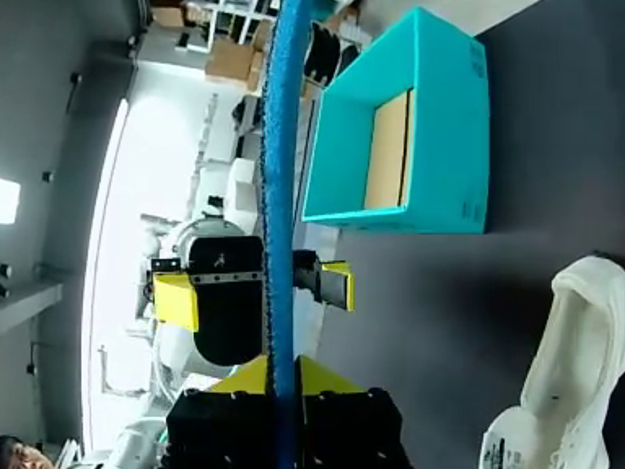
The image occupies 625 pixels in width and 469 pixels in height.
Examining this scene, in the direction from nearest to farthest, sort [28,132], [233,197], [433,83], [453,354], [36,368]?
[433,83] < [453,354] < [233,197] < [28,132] < [36,368]

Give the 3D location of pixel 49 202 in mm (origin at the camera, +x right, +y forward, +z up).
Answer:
(-3685, 3774, 447)

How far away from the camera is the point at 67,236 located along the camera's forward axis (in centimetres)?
389.4

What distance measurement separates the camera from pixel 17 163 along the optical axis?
2761 millimetres

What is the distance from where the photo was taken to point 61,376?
3.817m

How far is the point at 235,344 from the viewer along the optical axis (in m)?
0.279

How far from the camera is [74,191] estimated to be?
12.818ft

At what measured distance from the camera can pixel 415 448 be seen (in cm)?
44.0

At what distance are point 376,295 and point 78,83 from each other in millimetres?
5223

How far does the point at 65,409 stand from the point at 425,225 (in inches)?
231.98

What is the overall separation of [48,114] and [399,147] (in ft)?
14.958

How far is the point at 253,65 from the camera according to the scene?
2454 mm

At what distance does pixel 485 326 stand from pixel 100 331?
5.089m

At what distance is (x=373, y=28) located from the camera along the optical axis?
2.624 meters

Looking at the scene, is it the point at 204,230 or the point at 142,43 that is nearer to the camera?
the point at 204,230

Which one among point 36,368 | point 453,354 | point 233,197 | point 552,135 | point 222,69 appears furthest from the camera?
point 36,368

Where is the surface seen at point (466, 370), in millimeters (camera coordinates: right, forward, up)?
(208, 400, -180)

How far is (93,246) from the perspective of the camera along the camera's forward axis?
4018 mm

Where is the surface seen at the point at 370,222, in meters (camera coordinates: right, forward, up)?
(0.090, 0.529, 0.019)

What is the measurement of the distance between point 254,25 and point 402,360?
442.1 centimetres

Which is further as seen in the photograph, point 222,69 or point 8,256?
point 8,256

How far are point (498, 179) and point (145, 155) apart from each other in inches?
186.98

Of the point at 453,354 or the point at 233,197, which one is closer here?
the point at 453,354
